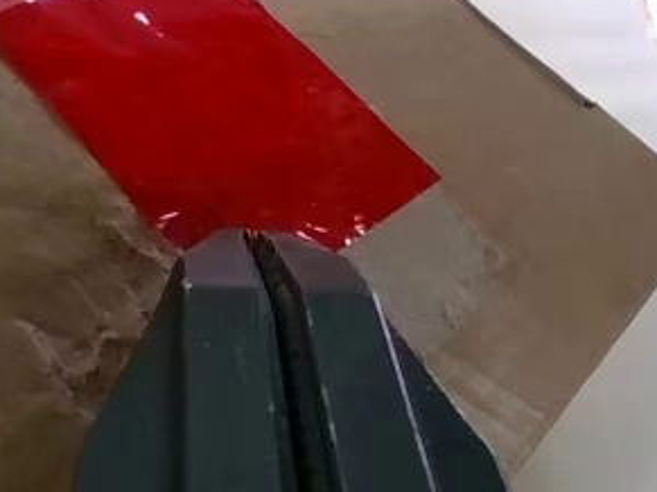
Compared with the surface at (421,195), the surface at (373,7) is farther from the lens by 3.0 centimetres.
The extra depth of the wide bright red tape strip at pixel (186,98) over the surface at (233,411) is 6.7 centimetres.
Between the surface at (491,172) and the surface at (184,310), the object deeper in the scene is the surface at (491,172).
As far as I can tell, the surface at (71,402) is 9.3 centimetres from the camera.
As far as I can tell, the surface at (141,116) is 12.6 centimetres from the camera.
The surface at (184,310) and the wide bright red tape strip at pixel (186,98) sit about 6.2 centimetres from each other.
